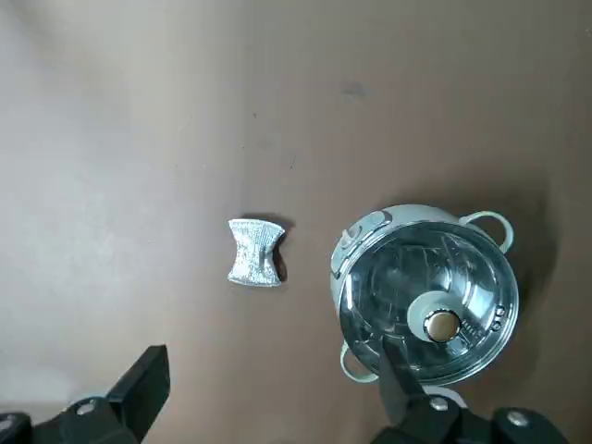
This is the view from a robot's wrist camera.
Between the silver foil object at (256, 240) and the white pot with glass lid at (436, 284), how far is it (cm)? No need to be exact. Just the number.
31
